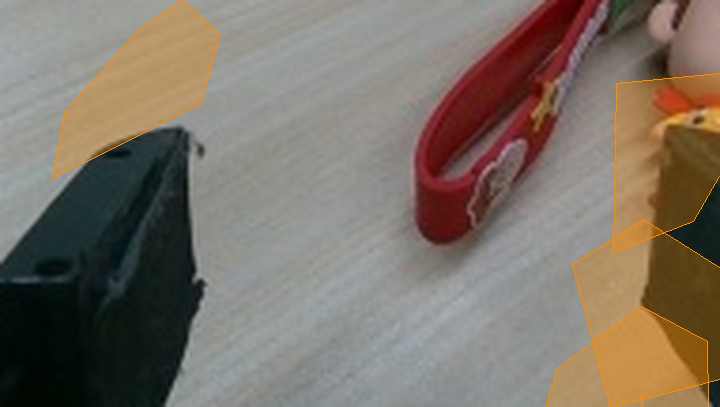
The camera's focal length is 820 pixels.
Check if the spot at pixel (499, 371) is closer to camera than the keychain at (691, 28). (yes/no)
yes
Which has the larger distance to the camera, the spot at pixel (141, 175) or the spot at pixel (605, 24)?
the spot at pixel (605, 24)
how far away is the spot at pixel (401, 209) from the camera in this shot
about 151mm
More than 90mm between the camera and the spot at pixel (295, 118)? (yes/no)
yes
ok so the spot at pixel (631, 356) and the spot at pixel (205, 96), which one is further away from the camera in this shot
the spot at pixel (205, 96)
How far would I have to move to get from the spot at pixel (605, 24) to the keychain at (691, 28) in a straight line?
about 22mm
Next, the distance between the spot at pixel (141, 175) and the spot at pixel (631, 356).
about 90mm
